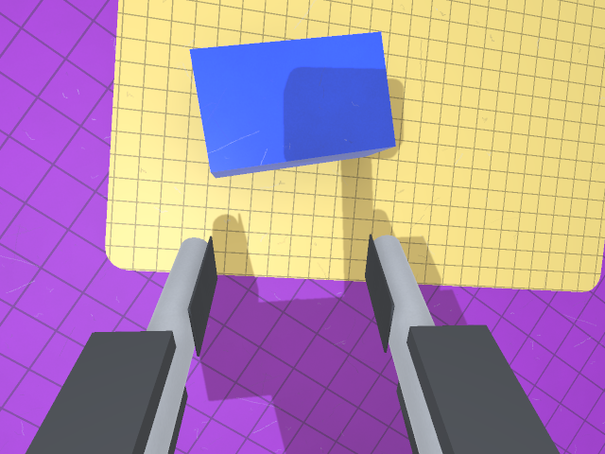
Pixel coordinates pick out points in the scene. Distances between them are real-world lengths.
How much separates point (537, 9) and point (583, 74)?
50 millimetres

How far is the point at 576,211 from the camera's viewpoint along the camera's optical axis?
0.254 meters

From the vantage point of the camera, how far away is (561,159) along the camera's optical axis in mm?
250

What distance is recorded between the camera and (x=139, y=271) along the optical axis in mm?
213

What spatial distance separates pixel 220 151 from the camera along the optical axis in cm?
17.1

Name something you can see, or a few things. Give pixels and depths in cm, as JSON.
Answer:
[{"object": "block", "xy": [293, 102], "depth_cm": 17.5}]

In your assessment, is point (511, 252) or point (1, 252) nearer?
point (1, 252)

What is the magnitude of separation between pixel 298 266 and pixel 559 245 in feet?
0.556

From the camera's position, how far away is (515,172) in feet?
0.805

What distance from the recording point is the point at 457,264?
24.3 centimetres

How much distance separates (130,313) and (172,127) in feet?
0.335

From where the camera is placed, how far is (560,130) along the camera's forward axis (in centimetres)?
24.9

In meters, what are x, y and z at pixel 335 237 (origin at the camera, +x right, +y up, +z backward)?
(0.019, -0.006, -0.228)

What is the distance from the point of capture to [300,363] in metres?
0.231

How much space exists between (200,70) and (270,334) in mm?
143

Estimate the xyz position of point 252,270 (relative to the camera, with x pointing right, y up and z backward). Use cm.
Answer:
(-2.8, -2.5, -22.2)

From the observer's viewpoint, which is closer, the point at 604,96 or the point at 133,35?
the point at 133,35
